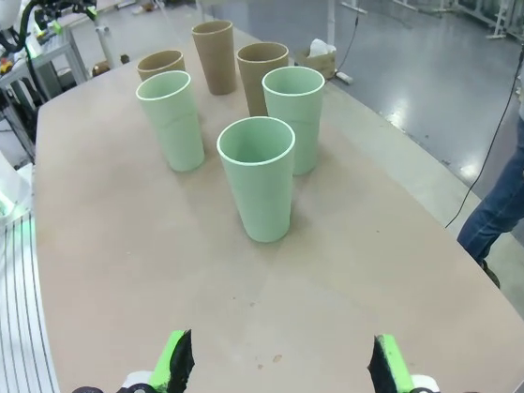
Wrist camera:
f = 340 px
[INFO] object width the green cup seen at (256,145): 7.5 cm
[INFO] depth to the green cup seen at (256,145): 41.9 cm
